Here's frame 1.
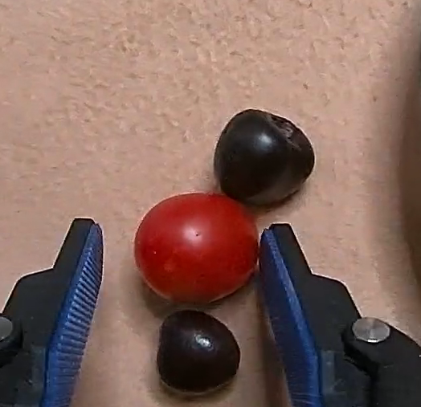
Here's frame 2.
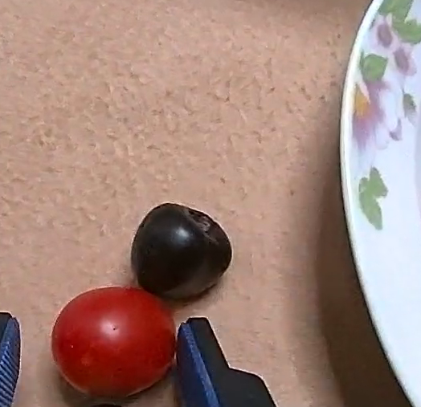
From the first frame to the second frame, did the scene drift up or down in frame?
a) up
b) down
b)
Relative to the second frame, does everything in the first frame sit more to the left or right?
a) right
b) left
a)
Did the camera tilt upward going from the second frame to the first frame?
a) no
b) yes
a)
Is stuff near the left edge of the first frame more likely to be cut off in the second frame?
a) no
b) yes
b)
